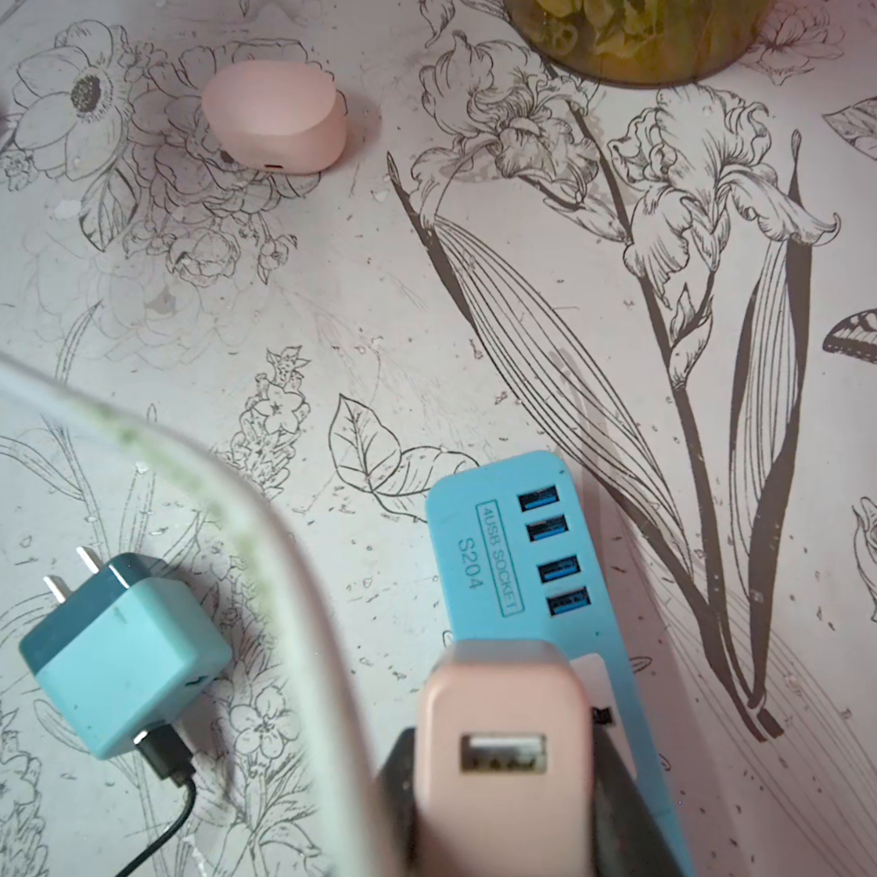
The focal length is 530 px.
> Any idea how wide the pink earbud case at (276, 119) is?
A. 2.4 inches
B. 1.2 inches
A. 2.4 inches
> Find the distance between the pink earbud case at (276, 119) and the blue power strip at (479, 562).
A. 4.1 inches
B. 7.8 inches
B. 7.8 inches
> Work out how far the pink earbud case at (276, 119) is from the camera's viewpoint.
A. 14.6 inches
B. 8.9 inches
B. 8.9 inches
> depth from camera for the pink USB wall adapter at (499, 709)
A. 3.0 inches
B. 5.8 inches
A. 3.0 inches
